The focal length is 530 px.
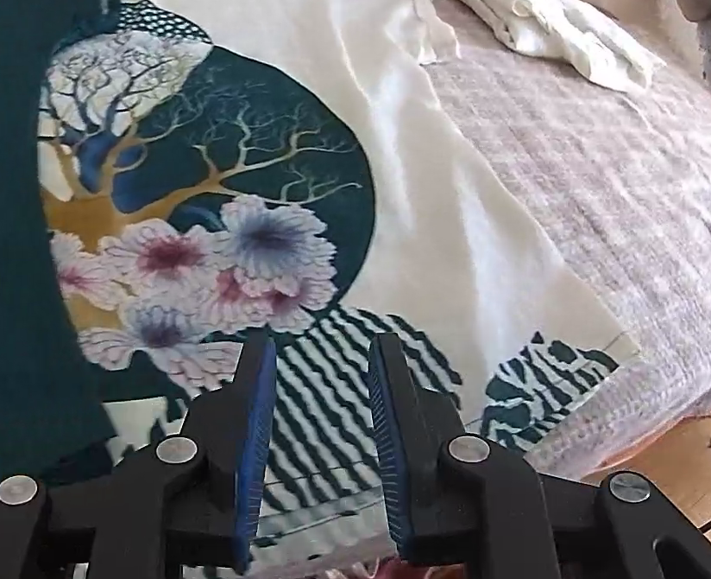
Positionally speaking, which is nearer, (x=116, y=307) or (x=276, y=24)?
(x=116, y=307)

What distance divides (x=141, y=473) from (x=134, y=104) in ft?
0.857

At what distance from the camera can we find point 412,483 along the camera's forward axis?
0.250 ft

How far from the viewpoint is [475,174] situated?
295mm

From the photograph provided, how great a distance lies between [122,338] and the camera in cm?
18.8

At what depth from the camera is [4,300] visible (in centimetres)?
17.9

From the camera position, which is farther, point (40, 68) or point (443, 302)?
point (40, 68)

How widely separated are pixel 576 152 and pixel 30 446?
1.273ft

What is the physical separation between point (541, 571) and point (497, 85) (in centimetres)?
41.5

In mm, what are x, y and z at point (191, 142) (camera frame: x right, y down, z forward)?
(-87, -77, 265)

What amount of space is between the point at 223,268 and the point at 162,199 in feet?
0.162

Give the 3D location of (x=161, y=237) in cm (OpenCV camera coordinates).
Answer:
(-8.5, -2.2, 22.2)

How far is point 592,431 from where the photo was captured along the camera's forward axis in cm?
22.1

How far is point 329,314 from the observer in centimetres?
22.2

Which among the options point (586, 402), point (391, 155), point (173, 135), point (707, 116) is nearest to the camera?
point (586, 402)

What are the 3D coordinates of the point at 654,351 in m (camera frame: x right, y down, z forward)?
(0.168, 0.040, 0.265)

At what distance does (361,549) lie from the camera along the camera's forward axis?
0.564 feet

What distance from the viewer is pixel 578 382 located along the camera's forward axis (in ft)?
0.734

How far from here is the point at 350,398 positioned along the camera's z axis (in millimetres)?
200

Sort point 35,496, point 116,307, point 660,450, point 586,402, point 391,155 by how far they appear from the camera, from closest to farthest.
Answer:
point 35,496 < point 116,307 < point 586,402 < point 391,155 < point 660,450

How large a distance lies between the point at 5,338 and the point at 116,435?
0.193 feet

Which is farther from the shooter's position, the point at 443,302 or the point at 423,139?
the point at 423,139

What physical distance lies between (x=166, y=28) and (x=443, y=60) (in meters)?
0.225
